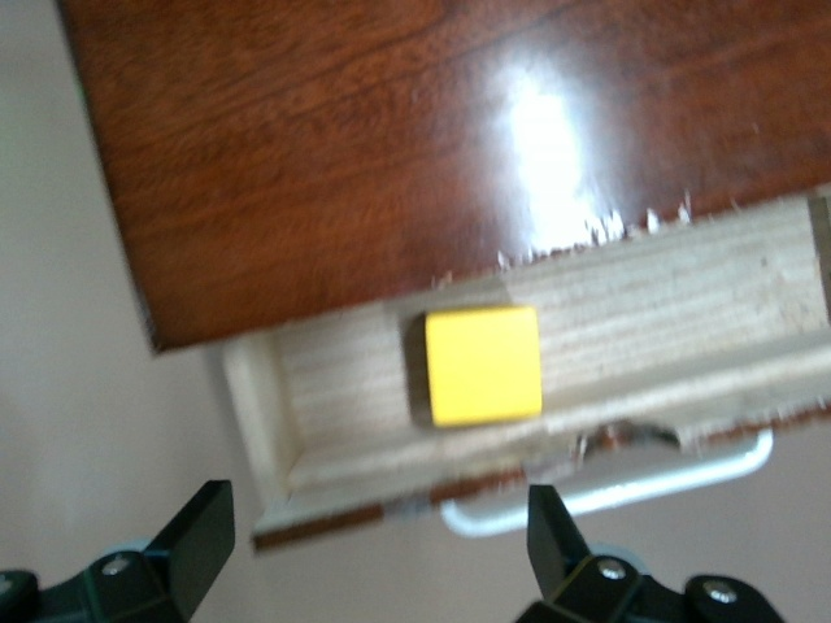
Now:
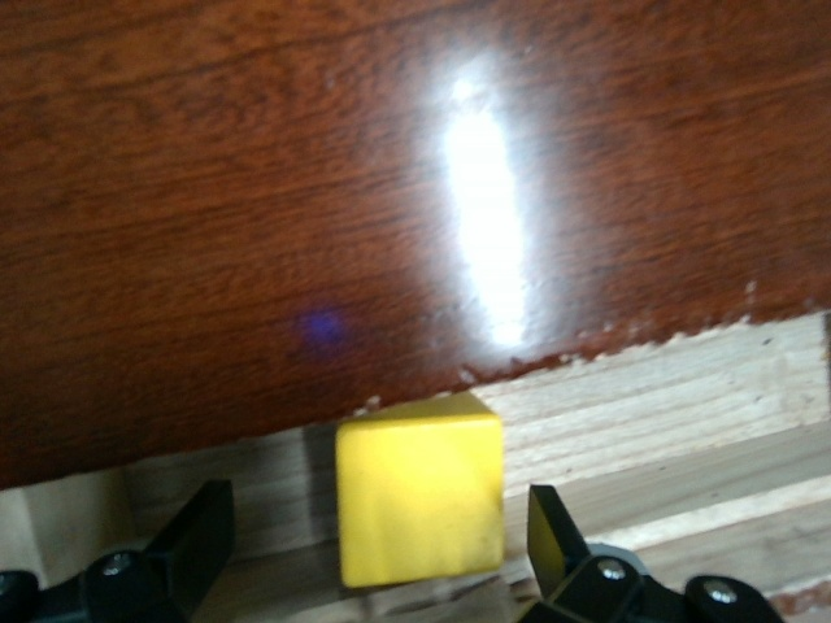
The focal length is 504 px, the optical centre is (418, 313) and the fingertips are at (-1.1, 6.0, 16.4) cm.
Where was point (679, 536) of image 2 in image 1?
[680, 400]
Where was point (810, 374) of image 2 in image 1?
[806, 287]
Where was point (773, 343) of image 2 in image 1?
[769, 263]
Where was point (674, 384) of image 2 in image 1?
[684, 299]
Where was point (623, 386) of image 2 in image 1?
[642, 301]
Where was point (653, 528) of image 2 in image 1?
[659, 394]
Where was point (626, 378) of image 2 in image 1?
[643, 295]
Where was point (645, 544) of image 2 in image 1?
[652, 405]
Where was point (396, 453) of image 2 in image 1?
[465, 332]
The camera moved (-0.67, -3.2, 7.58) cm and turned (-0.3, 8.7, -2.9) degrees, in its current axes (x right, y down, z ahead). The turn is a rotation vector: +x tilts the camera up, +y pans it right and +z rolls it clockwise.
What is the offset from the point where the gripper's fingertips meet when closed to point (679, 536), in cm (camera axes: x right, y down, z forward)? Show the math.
Same point in image 1: (680, 400)
Lens distortion: small
Without the rotation = (680, 400) rotated by (0.3, -8.7, 2.9) degrees = (585, 402)
Shift in y = 402 - 536 = -134 px
Pixels from centre = 402 - 313 = 89 px
Depth = (focal length × move down - pixels from centre × move ahead) / shift = (504 × (-3.2) - 89 × 7.58) / (-134) = (-1612.8 - 674.62) / (-134) = -2287.42 / (-134) = 17.1 cm
Right of the camera = (x - centre x) × depth / focal length = (679 - 418) × 17.1 / 504 = 8.9 cm
Down from the camera = (y - centre y) × depth / focal length = (536 - 313) × 17.1 / 504 = 7.6 cm
Offset = (right, down, depth) - fingertips = (8.9, 7.6, 17.1) - (-1.1, 6.0, 16.4) = (10.0, 1.6, 0.7) cm
Between the fingers? no
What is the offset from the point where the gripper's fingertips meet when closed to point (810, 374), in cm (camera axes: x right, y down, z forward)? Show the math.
Same point in image 1: (806, 287)
Lens distortion: small
Without the rotation = (806, 287) rotated by (0.3, -8.7, 2.9) degrees = (697, 303)
Shift in x = 697 - 810 = -113 px
Pixels from centre = 697 - 418 = 279 px
Depth = (focal length × move right - pixels from centre × move ahead) / shift = (504 × (-0.67) - 279 × 7.58) / (-113) = (-337.68 - 2114.82) / (-113) = -2452.5 / (-113) = 21.7 cm
Right of the camera ≈ 17.1 cm
Down from the camera ≈ 2.7 cm
Offset = (right, down, depth) - fingertips = (17.1, 2.7, 21.7) - (-1.1, 6.0, 16.4) = (18.2, -3.3, 5.3) cm
Between the fingers? no
